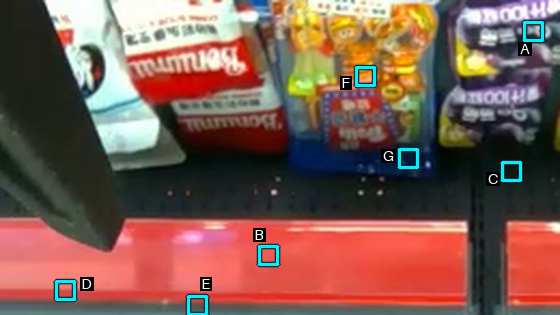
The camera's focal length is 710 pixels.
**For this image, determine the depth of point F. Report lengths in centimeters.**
69.1

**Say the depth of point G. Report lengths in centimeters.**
74.8

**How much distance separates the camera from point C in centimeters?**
75.0

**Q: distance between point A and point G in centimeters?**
19.3

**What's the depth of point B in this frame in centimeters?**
33.3

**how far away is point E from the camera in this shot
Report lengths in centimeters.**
33.6

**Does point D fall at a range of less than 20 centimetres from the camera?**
No.

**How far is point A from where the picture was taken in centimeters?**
63.8

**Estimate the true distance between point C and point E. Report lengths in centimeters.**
51.0

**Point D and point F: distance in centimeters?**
40.8

